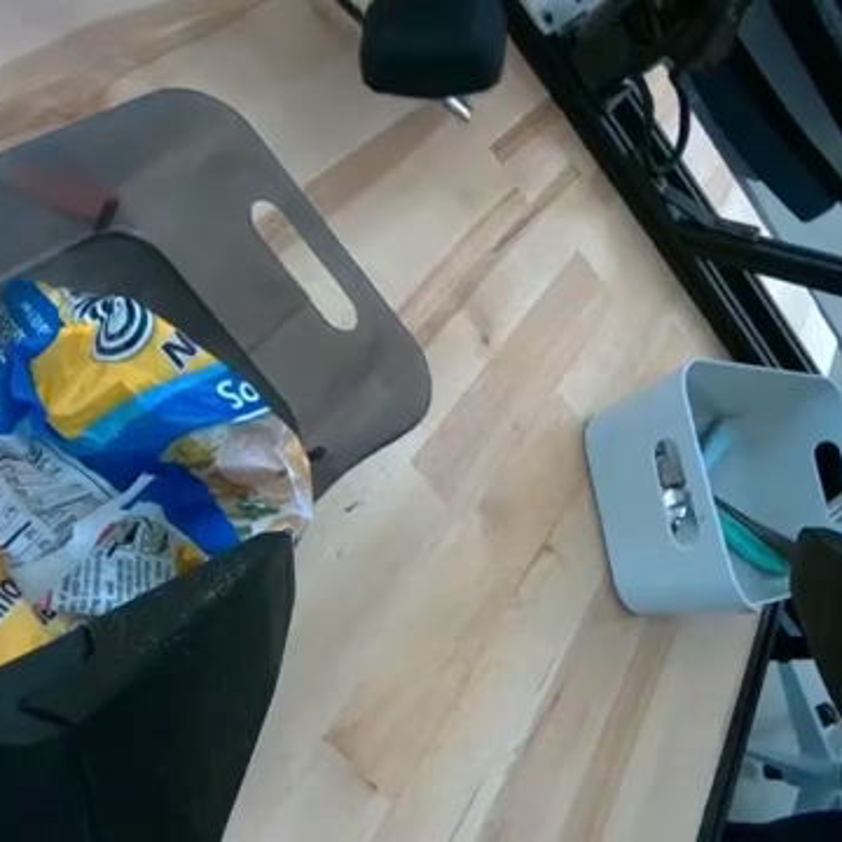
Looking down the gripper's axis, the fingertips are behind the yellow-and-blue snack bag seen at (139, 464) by 3 in.
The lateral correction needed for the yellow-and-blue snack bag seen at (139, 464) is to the left.
